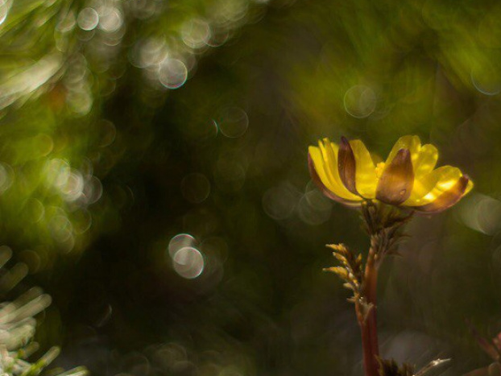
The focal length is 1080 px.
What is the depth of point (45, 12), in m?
0.298
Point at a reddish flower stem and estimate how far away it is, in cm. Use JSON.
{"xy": [370, 325], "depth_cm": 24.7}
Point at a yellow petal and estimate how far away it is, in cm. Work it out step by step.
Pixel: (439, 189)
Endpoints: (403, 205), (467, 177)
Size in the image = sqrt((467 - 403)^2 + (205 - 177)^2) = 70 px
Actual size ≈ 1.6 cm
Distance from the camera = focal length * actual size / size in the image = 1080 * 1.6 / 70 = 24.7 cm
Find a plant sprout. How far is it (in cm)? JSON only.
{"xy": [385, 232], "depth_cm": 24.8}
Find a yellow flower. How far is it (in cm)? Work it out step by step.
Pixel: (388, 175)
Endpoints: (308, 163), (470, 187)
Size in the image = sqrt((470 - 308)^2 + (187 - 163)^2) = 164 px
Actual size ≈ 3.8 cm
Distance from the camera = focal length * actual size / size in the image = 1080 * 3.8 / 164 = 25.0 cm
